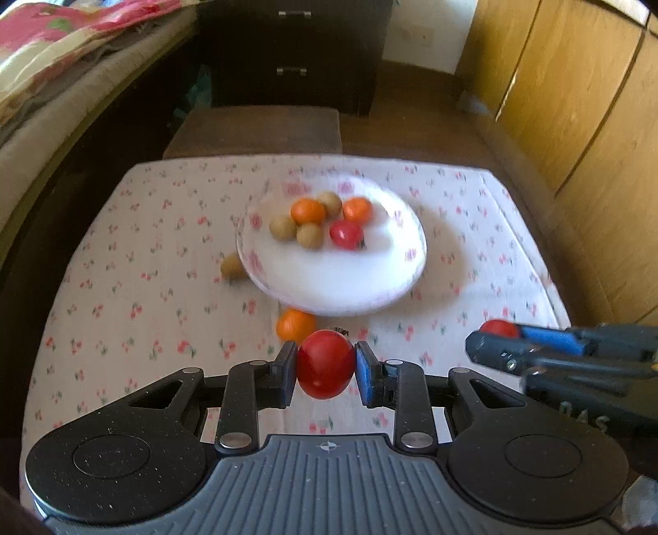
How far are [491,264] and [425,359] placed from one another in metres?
0.154

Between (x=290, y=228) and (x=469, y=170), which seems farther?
(x=469, y=170)

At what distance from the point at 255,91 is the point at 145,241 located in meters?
0.781

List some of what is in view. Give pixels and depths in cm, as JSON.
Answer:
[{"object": "red tomato", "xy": [326, 364], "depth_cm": 13.4}, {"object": "orange", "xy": [295, 325], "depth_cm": 23.8}, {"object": "white plate", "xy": [341, 288], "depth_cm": 28.5}, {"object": "brown fruit", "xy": [232, 266], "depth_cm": 27.1}, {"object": "table", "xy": [123, 267], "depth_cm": 27.5}]

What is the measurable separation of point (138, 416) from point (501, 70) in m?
1.251

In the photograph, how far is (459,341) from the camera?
0.269 m

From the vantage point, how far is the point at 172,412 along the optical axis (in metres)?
0.066

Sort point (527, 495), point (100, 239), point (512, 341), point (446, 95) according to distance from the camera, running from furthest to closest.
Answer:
point (446, 95) → point (100, 239) → point (512, 341) → point (527, 495)

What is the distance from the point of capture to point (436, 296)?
29.5cm

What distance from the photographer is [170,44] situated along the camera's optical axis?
1.668ft

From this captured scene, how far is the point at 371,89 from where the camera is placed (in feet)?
2.854

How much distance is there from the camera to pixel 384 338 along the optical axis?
26.6 cm

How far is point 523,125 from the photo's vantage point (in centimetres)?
75.0

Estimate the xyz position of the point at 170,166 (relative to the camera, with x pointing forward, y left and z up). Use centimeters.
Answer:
(38.3, 22.9, 16.3)

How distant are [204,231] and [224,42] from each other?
76.5 cm

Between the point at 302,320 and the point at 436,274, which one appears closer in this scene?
the point at 302,320

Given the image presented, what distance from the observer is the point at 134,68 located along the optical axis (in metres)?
0.380

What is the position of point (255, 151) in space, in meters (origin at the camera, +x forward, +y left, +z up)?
(0.406, 0.104, 0.181)
